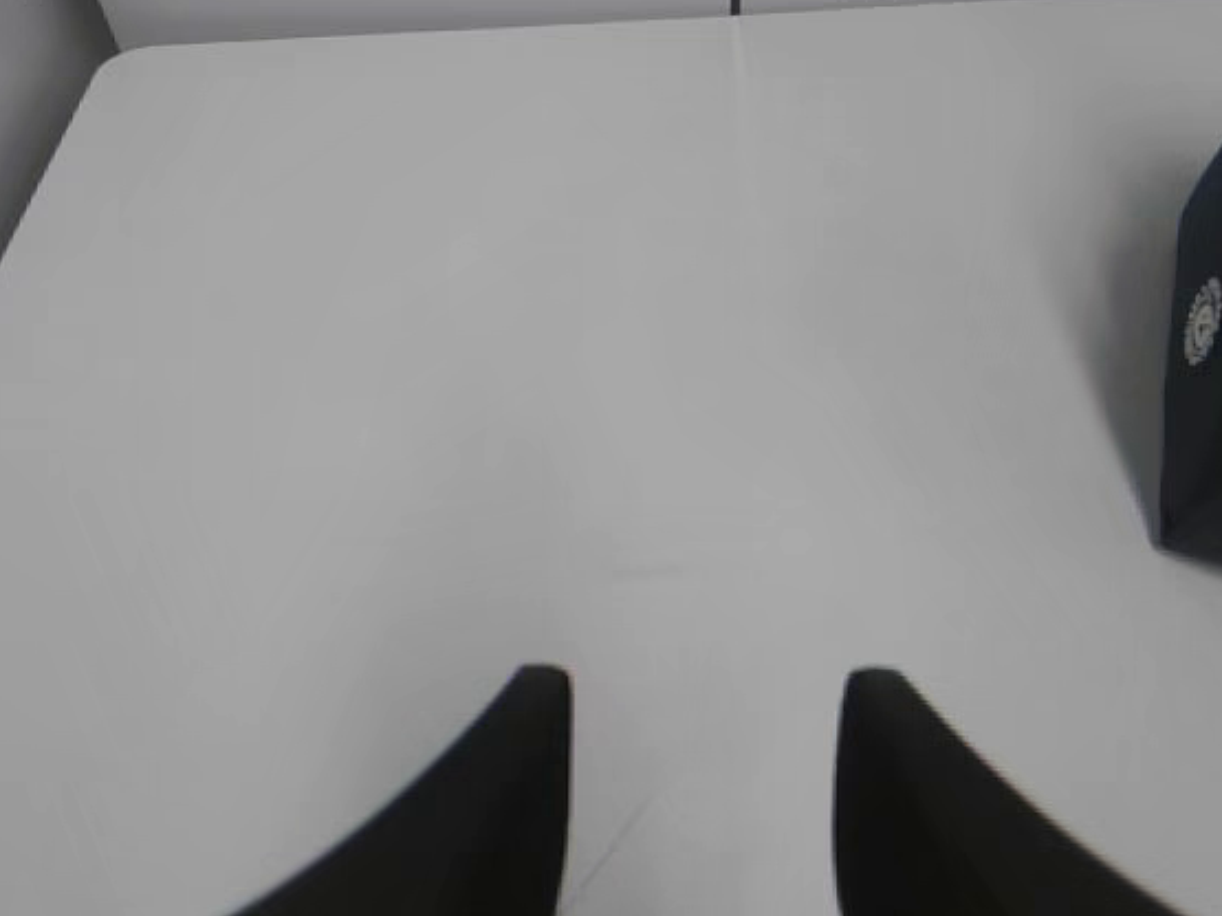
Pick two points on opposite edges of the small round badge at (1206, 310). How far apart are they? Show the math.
Real size ≈ 3.5 cm
Edge pixels: (1188, 365), (1217, 277)
Apparent size = sqrt((1217 - 1188)^2 + (365 - 277)^2) = 93 px
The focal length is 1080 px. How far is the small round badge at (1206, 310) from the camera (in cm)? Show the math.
Distance from the camera = focal length * real size / apparent size = 1080 * 3.5 / 93 = 40.6 cm
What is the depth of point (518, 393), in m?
0.475
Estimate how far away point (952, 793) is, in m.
0.089
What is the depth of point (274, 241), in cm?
54.6
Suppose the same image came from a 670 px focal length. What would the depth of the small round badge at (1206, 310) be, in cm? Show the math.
Distance from the camera = focal length * real size / apparent size = 670 * 3.5 / 93 = 25.2 cm
